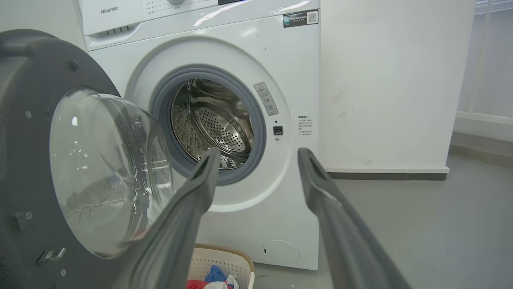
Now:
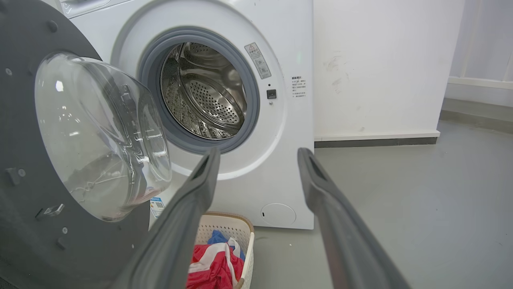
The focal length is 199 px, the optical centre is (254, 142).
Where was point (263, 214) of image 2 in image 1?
[264, 251]
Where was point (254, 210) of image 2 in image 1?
[255, 246]
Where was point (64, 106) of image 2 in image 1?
[76, 142]
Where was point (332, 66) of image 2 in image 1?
[339, 99]
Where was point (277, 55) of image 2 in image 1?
[285, 95]
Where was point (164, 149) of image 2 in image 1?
[169, 180]
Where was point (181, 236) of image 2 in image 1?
on the gripper
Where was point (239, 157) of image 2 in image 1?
[242, 190]
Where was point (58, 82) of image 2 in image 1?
[74, 118]
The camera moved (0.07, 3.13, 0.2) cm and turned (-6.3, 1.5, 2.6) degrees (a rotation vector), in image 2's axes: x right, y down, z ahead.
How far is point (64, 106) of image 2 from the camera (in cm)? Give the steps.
In image 1: (76, 142)
Lens distortion: too large to triangulate
Depth ≈ 25.6 cm
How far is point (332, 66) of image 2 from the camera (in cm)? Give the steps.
In image 1: (339, 99)
Lens distortion: small
With the camera's turn undone = (339, 99) rotated by (6.3, -1.5, -2.6) degrees = (333, 72)
Disparity in y = 72 - 66 = 6 px, too small to triangulate
Depth ≈ 94.9 cm
